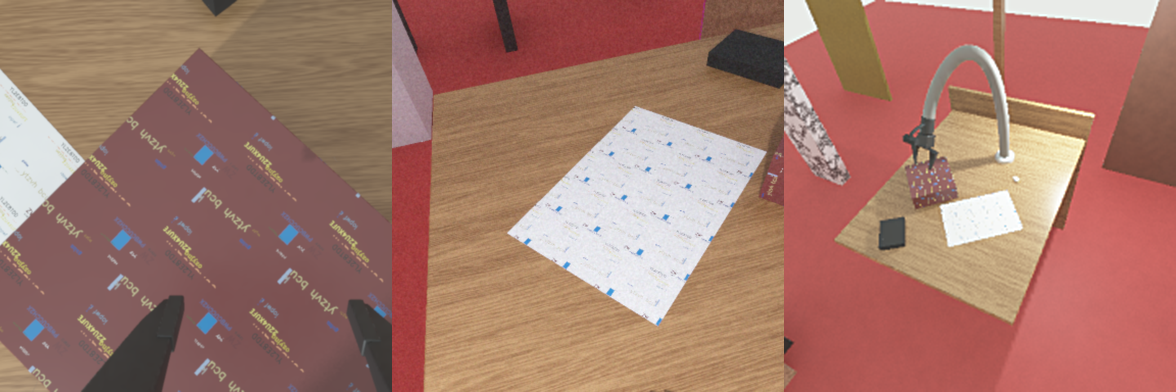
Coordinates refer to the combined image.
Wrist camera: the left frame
How far does the surface at <359, 12> lie from the point of view of this shot? [millimeters] A rough figure will do. Format: JSON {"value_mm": 273}
Quick sanity check: the box at <212, 242> more than 300 mm out from the camera? Format: JSON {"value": false}
Report the point-to-point distance between the box at <212, 242> and the surface at <260, 245>. [millimeters] A rough figure will do. Format: JSON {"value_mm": 26}
Which is nearer to the camera, would you say: the surface at <121, 368> or the surface at <275, 303>? Format: JSON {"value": "surface at <121, 368>"}
Next: the surface at <260, 245> or the surface at <29, 55>, which is closer to the camera? Format: JSON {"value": "surface at <260, 245>"}
Depth estimate for the surface at <197, 296>, please. [millimeters] A rough figure will do. Format: JSON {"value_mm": 197}
